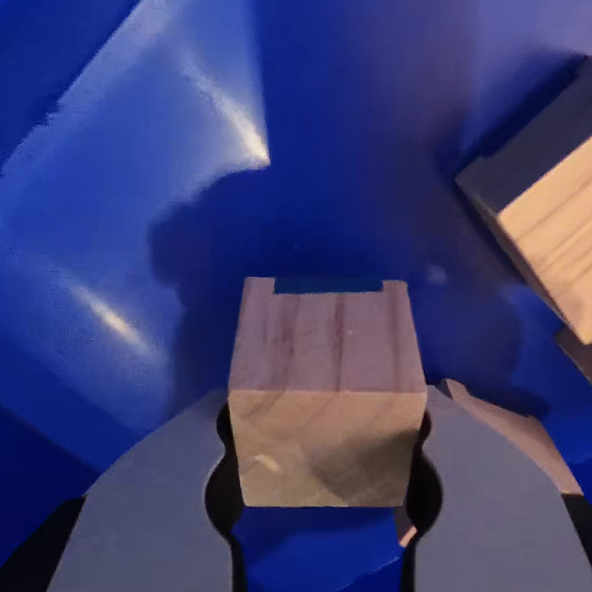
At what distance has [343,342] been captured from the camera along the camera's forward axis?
0.374ft

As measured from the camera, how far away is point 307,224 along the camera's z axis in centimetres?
15.3

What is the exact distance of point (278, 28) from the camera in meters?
0.138

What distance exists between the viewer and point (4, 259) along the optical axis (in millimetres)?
159
